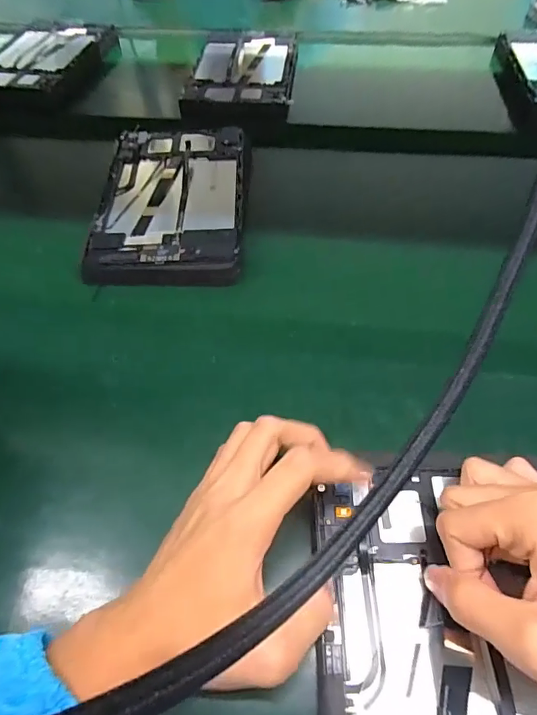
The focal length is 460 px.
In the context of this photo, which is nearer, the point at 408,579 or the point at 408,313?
the point at 408,579

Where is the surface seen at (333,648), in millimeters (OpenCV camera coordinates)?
(35, 158, 251)

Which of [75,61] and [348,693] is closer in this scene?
[348,693]

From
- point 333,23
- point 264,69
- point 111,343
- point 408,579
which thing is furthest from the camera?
point 333,23

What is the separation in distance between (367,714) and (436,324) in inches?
12.00

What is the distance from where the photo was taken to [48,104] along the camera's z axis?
649 millimetres

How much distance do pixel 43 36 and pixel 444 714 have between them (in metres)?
0.98

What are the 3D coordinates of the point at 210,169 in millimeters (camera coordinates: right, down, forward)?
(-66, -214, 526)

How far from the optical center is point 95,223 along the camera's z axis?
1.547ft

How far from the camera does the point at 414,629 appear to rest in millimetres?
255

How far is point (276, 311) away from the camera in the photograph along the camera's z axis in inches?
17.26

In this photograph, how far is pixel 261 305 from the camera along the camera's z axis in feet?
1.45

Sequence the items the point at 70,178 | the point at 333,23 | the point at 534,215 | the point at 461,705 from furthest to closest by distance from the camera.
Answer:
the point at 333,23 > the point at 70,178 > the point at 461,705 > the point at 534,215

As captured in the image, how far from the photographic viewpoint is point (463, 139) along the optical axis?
66.3 cm

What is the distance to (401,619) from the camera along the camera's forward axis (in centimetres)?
25.9

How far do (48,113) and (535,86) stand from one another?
2.169 feet

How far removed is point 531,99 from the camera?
1.968 feet

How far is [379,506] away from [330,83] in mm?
878

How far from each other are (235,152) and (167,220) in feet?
0.44

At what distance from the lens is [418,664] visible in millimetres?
247

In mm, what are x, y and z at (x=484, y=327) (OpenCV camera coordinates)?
(58, -8, 124)

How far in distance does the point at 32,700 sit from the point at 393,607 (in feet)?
0.61

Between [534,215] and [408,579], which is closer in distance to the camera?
[534,215]
